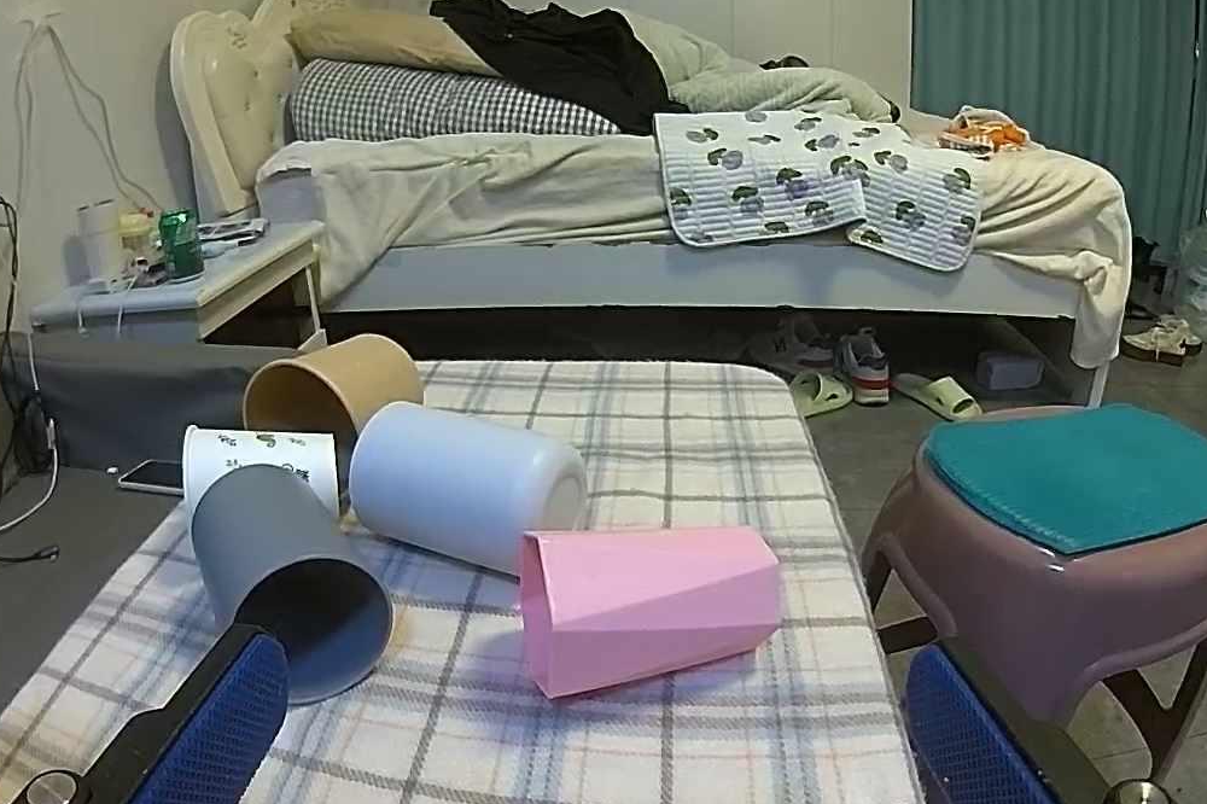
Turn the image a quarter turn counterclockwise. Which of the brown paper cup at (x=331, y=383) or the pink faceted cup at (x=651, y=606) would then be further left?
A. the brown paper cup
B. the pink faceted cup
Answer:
A
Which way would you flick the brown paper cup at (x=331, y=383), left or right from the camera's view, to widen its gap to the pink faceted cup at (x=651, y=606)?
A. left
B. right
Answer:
A
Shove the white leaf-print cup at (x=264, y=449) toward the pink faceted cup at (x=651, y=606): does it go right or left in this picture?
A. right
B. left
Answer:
A
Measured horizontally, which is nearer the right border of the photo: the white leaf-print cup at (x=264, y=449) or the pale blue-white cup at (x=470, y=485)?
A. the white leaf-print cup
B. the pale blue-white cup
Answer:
B
